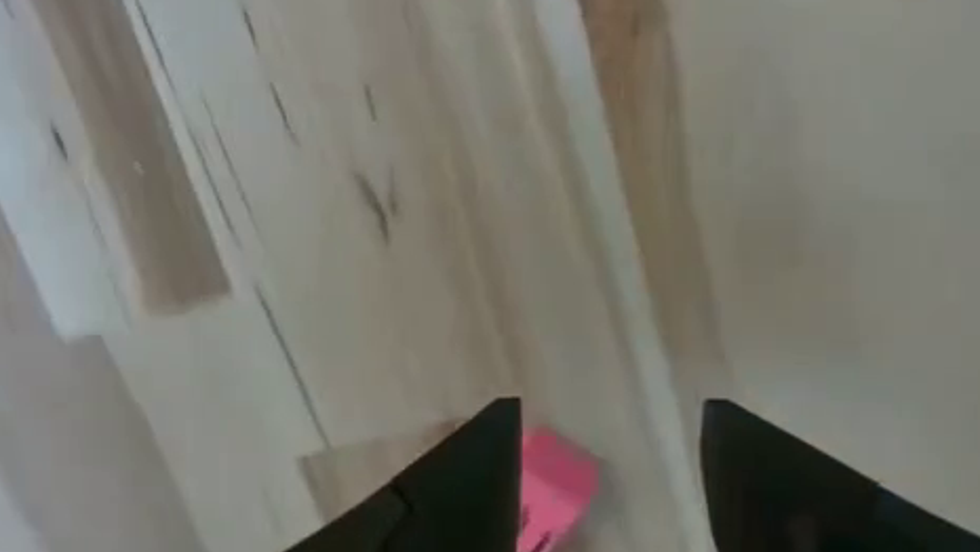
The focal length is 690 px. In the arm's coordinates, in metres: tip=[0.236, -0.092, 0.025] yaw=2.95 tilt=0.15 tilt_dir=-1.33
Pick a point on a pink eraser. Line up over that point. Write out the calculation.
Pink eraser: pixel (555, 498)
Where the gripper would land: (620, 363)
Error right in the picture ≈ -0.014 m
Error up in the picture ≈ -0.031 m
Picture right, in the arm's axes = (cos(yaw), sin(yaw)) = (cos(2.95), sin(2.95)) = (-0.982, 0.190)
Picture up, in the arm's axes = (-sin(yaw), cos(yaw)) = (-0.190, -0.982)
Move = error right · picture right + error up · picture up = -0.014 · (-0.982, 0.190) + (-0.031) · (-0.190, -0.982) = (0.020, 0.028) m
New position = tip + move = (0.236, -0.092) + (0.020, 0.028) = (0.256, -0.064) m
Length of the move = √(0.020² + 0.028²) = 0.034 m
Lined up to begin with (within 0.02 m)? 0.034 ≥ 0.02, so no
